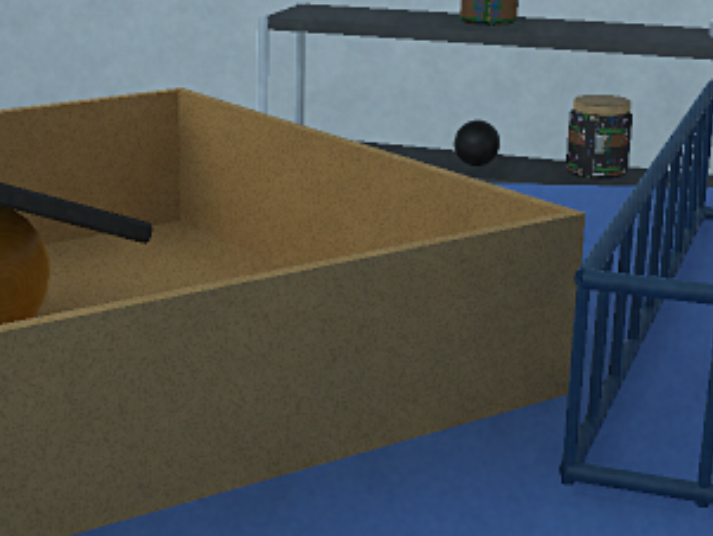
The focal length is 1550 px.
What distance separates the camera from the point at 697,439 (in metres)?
0.590

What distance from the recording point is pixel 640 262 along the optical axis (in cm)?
66.1

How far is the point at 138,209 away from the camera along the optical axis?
0.830 m

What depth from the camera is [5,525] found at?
1.584 ft

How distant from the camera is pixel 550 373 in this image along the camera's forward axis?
0.621 metres

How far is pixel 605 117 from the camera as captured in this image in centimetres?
221.3

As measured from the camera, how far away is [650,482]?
538mm
